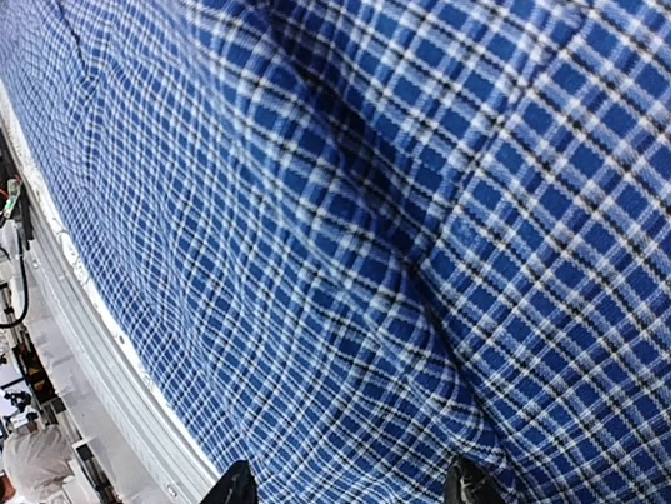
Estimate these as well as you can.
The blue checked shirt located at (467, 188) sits 7.1 centimeters from the camera.
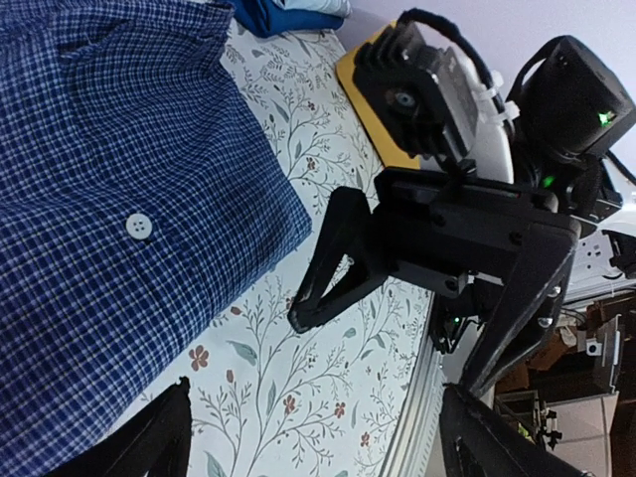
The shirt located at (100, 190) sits 14.2 centimeters from the camera.
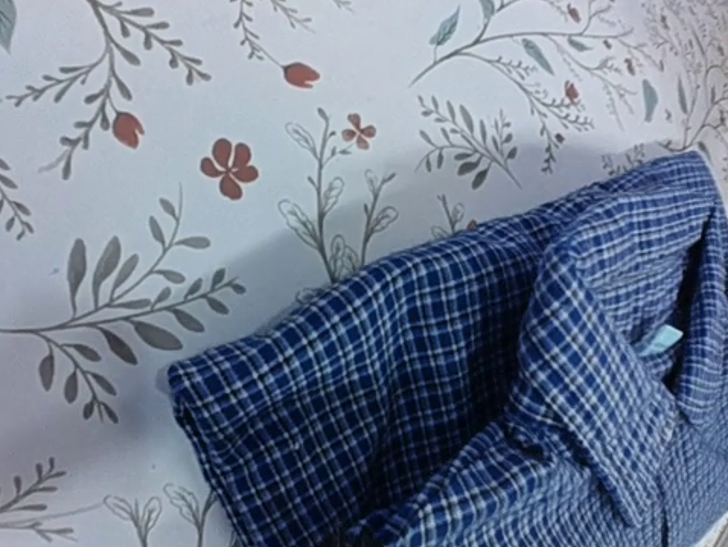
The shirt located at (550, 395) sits 14.2 centimeters from the camera.
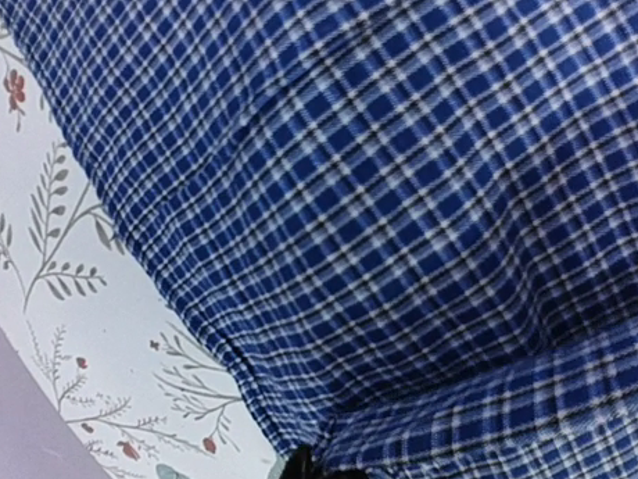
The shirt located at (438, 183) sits 8.6 centimeters from the camera.
